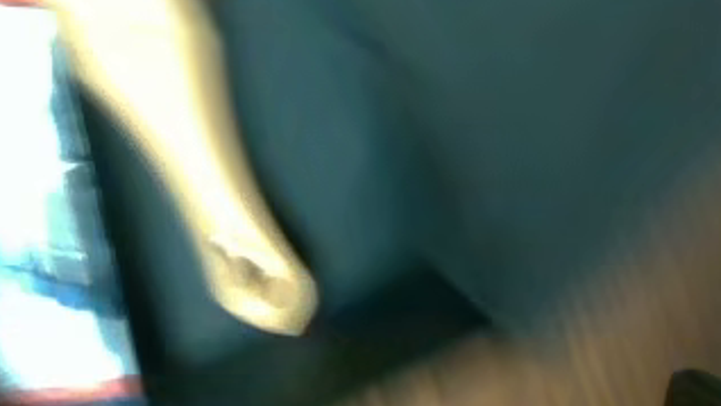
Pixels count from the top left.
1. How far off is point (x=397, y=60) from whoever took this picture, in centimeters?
25.1 cm
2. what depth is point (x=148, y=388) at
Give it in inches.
9.9 in
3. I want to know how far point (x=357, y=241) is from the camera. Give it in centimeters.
26.3 cm
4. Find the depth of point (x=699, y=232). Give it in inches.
11.8 in
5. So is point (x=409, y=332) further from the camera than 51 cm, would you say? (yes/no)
no
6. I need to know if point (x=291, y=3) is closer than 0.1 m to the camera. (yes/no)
no
